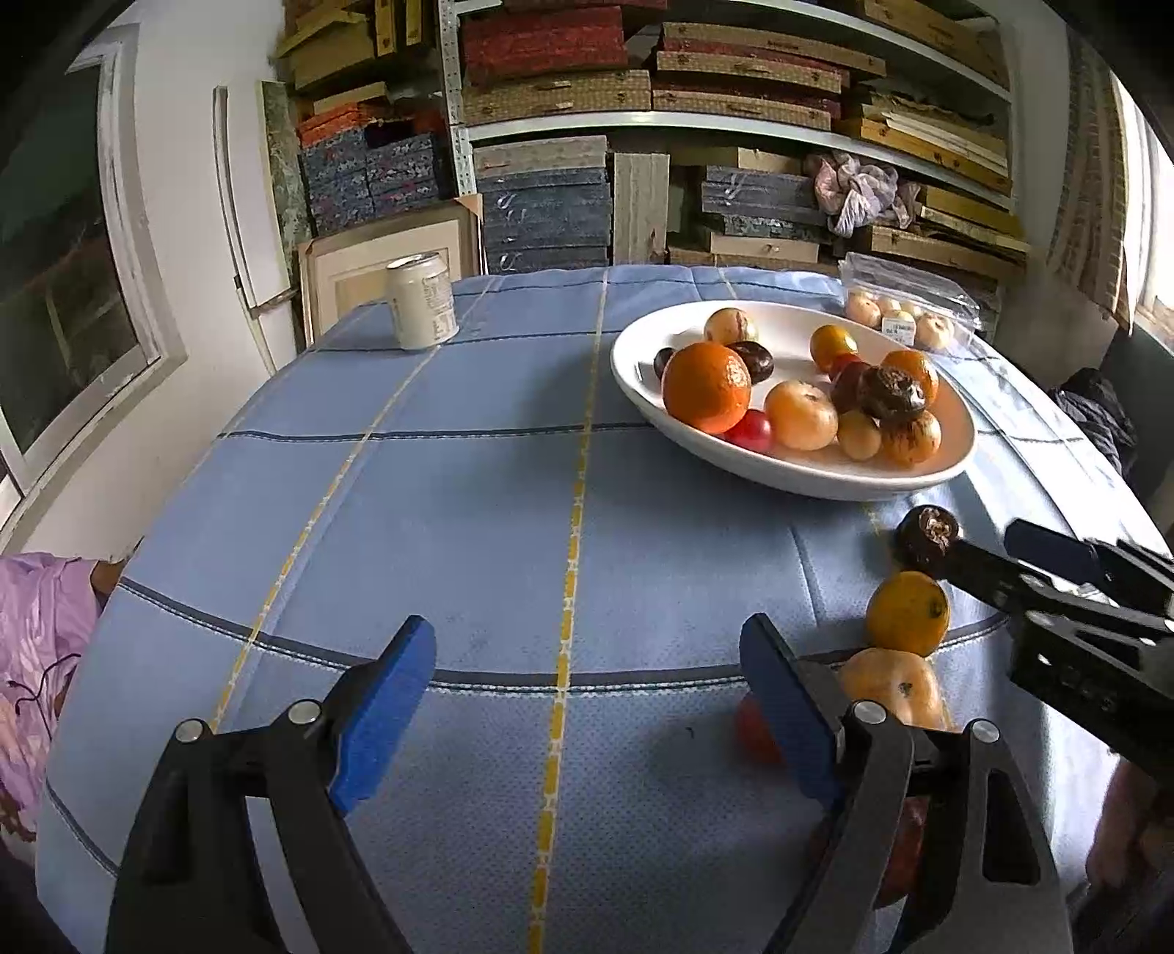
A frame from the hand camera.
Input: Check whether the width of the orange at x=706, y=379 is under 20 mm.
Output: no
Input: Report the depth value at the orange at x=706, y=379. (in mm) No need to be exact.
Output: 201
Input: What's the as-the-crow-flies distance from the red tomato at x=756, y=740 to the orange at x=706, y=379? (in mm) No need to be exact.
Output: 155
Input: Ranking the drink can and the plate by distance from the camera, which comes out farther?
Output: drink can
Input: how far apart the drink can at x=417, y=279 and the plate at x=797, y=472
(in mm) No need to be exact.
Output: 358
